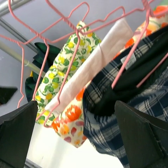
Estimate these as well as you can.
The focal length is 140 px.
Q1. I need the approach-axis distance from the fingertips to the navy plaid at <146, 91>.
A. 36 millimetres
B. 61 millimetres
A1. B.

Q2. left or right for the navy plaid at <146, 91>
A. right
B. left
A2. A.

